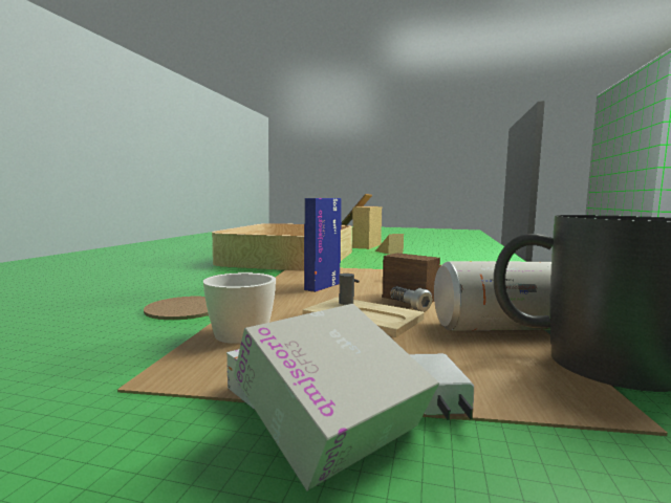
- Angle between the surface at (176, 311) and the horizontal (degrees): 1
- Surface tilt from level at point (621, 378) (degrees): 84
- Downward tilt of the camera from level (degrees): 8
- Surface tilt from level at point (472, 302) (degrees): 86
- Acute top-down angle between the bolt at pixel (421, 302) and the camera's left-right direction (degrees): 56
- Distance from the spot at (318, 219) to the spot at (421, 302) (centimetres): 17.3
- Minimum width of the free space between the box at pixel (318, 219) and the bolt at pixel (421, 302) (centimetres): 10.6
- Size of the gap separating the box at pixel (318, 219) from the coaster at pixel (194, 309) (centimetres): 11.3
